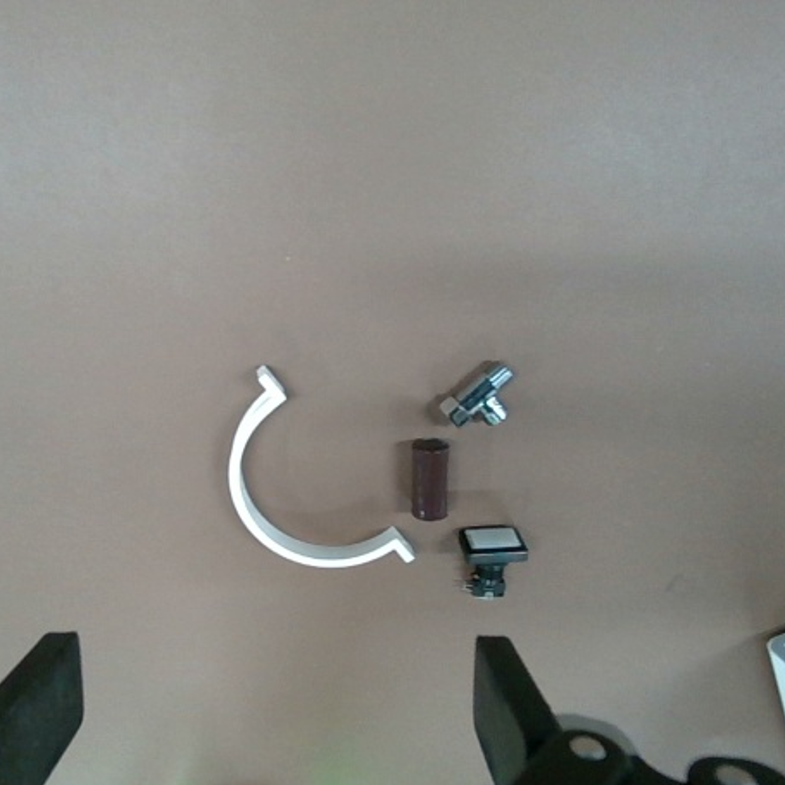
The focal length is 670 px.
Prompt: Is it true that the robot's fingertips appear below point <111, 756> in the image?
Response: Nope.

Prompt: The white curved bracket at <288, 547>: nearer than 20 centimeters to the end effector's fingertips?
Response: Nope.

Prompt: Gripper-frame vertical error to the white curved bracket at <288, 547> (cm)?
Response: Down: 7.4 centimeters.

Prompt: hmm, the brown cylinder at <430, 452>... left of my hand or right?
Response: Right.

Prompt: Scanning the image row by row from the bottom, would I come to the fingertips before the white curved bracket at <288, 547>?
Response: Yep.

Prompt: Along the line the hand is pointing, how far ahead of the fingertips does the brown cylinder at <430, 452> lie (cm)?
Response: Approx. 35.4 centimeters.

